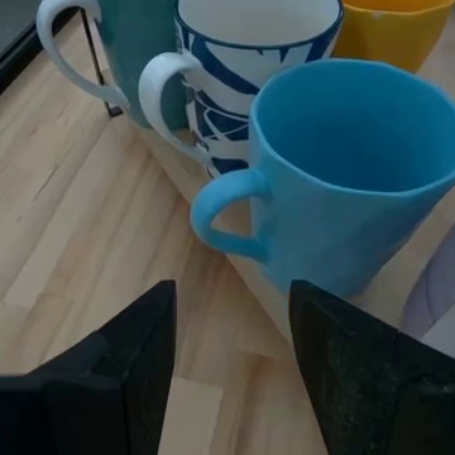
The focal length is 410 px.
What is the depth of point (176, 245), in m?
0.300
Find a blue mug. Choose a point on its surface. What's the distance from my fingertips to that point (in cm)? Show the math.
Where the fingertips would meet: at (241, 303), depth ≈ 11.0 cm
Blue mug: at (351, 178), depth ≈ 22.0 cm
Forward = object depth - fingertip depth = 22.0 - 11.0 = 11.0 cm
Right of the fingertips ≈ 7.0 cm
Down from the fingertips ≈ -4.8 cm
Distance = √(forward² + right² + down²) = √(11.0² + 7.0² + (-4.8)²) = 13.9 cm
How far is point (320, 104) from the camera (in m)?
0.202
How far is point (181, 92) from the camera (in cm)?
25.0
